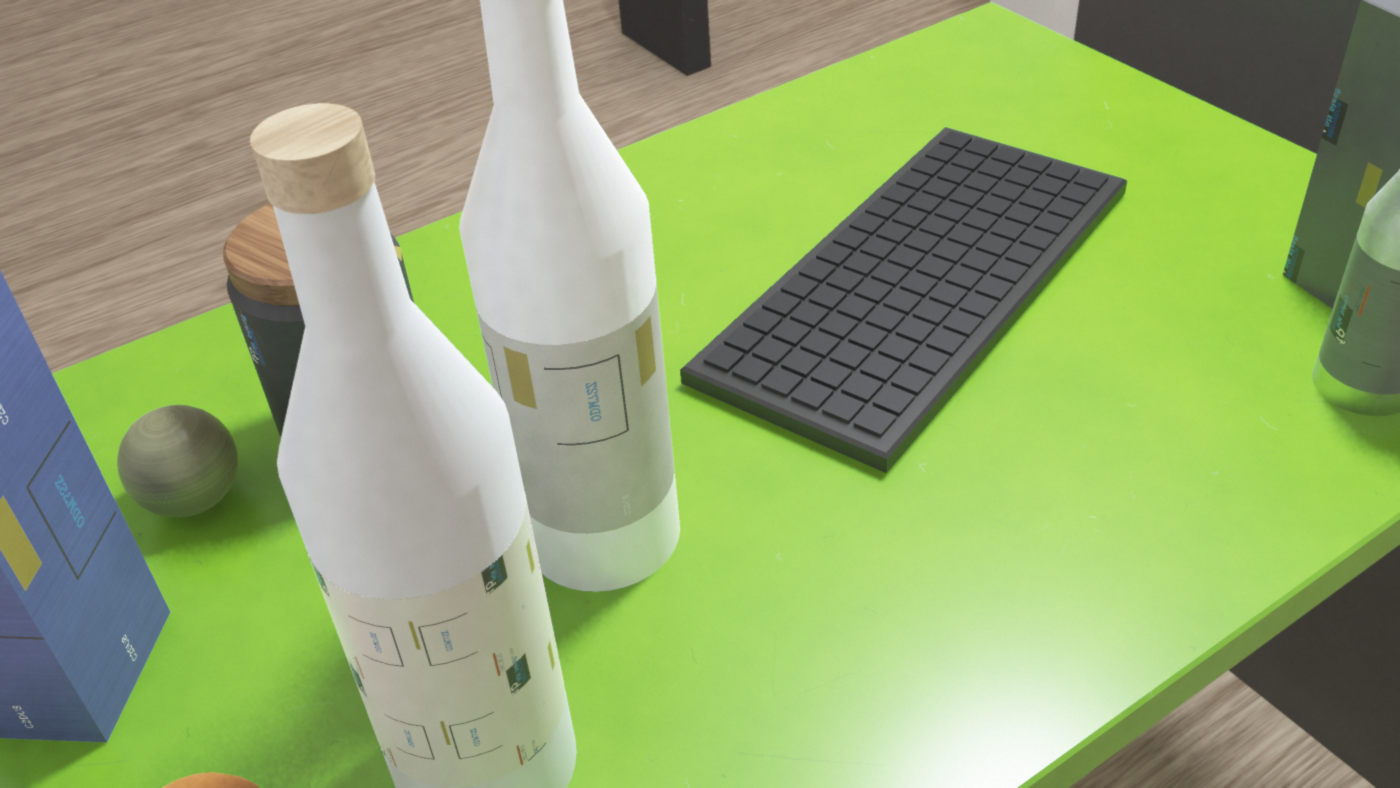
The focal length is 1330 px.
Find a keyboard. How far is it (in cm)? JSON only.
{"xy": [905, 295], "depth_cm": 75.5}
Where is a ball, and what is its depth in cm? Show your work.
Pixel: (177, 461)
Edges: (136, 502), (218, 419)
Size in pixels = √((218 - 136)² + (502 - 419)²) = 117 px
True size ≈ 5.5 cm
Depth = focal length × true size / size in pixels = 1330 × 5.5 / 117 = 62.5 cm
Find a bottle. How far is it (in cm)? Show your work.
Pixel: (408, 489)
Edges: (280, 478), (511, 430)
Size in pixels = √((511 - 280)² + (478 - 430)²) = 236 px
True size ≈ 7.4 cm
Depth = focal length × true size / size in pixels = 1330 × 7.4 / 236 = 41.7 cm
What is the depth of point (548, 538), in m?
0.609
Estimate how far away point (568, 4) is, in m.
2.615
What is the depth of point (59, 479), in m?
0.538
